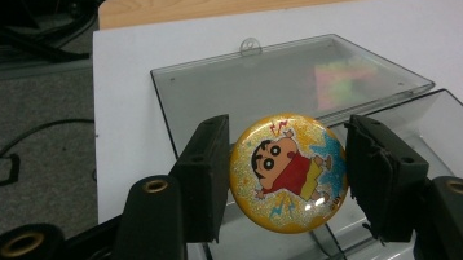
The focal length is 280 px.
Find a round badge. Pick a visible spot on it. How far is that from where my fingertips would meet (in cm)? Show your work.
Where the fingertips would meet: at (287, 133), depth ≈ 11.2 cm
Round badge: at (287, 164), depth ≈ 8.8 cm
Ahead = object depth - fingertip depth = 8.8 - 11.2 = -2.4 cm
Right of the fingertips ≈ -0.2 cm
Down from the fingertips ≈ 1.0 cm
Distance = √(ahead² + right² + down²) = √((-2.4)² + (-0.2)² + 1.0²) = 2.6 cm
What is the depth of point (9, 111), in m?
0.98
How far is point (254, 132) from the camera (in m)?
0.09
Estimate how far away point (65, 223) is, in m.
0.77
